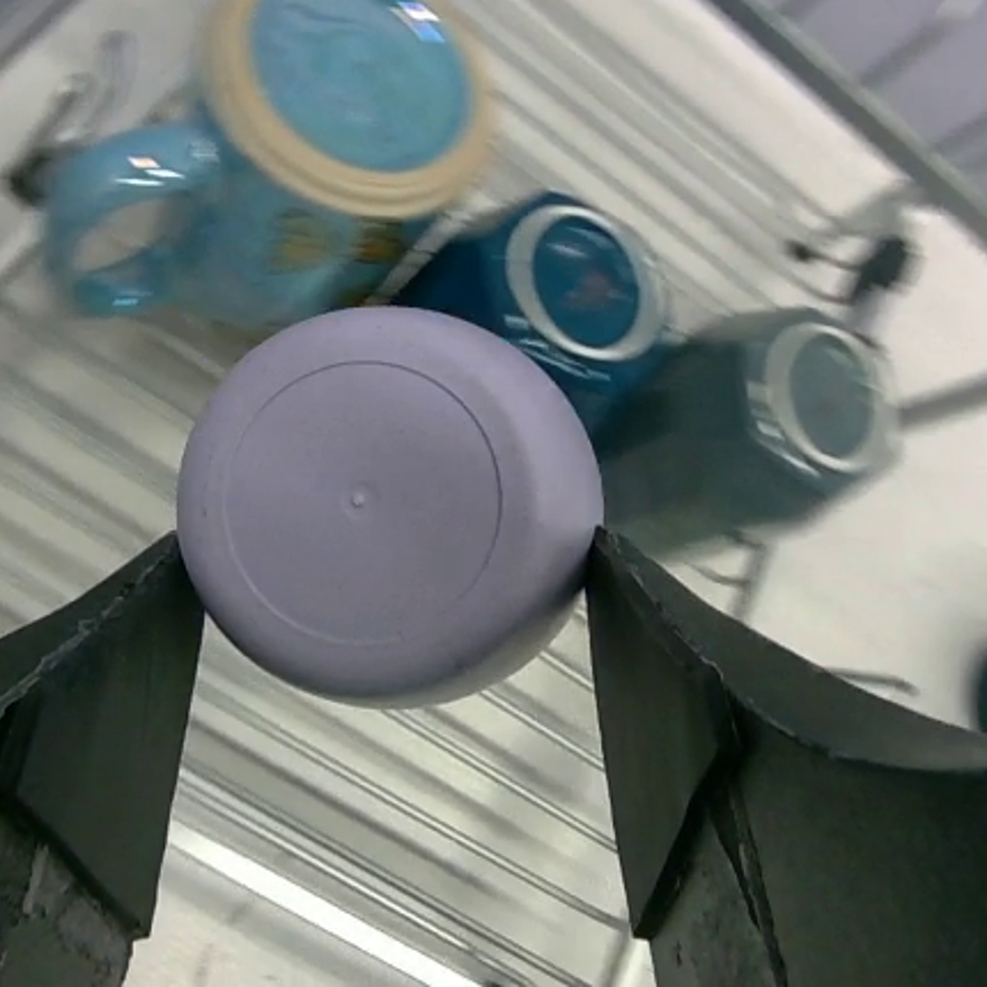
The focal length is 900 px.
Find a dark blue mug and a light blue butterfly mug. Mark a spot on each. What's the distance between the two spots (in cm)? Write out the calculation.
Dark blue mug: pixel (547, 274), depth: about 24.6 cm
Light blue butterfly mug: pixel (338, 127), depth: about 22.9 cm
Difference in the image plane: about 6.5 cm
Depth difference = 24.6 - 22.9 = 1.7 cm
Distance = sqrt(difference in the image plane^2 + depth difference^2) = sqrt(6.5^2 + 1.7^2) = 6.7 cm
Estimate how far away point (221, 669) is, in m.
0.337
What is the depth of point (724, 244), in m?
0.493
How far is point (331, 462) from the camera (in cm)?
12.7
